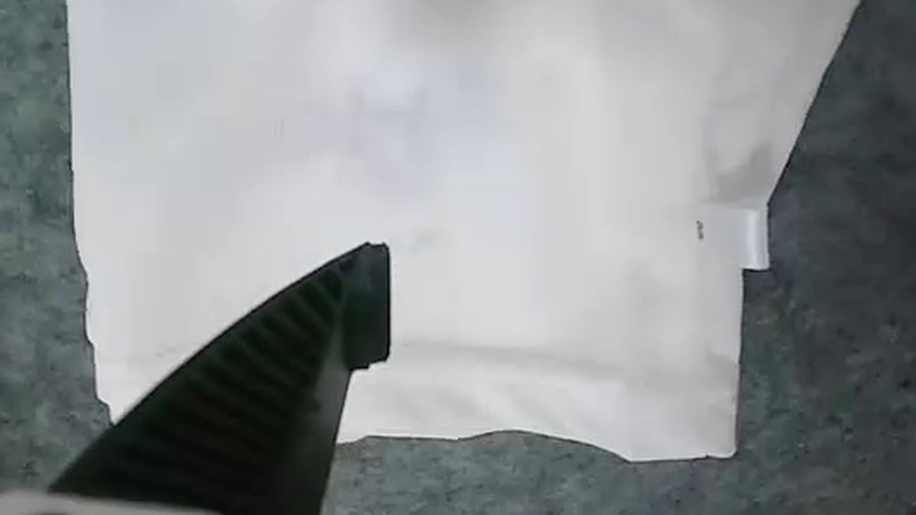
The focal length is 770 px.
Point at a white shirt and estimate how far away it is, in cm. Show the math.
Pixel: (396, 42)
Opposite edges: (71, 95), (813, 95)
Apparent size = 813 − 71 = 742 px
Actual size ≈ 16.5 cm
Depth = focal length × actual size / apparent size = 770 × 16.5 / 742 = 17.1 cm
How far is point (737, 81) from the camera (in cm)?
16.0
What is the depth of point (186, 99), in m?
0.18
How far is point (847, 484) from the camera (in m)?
0.21
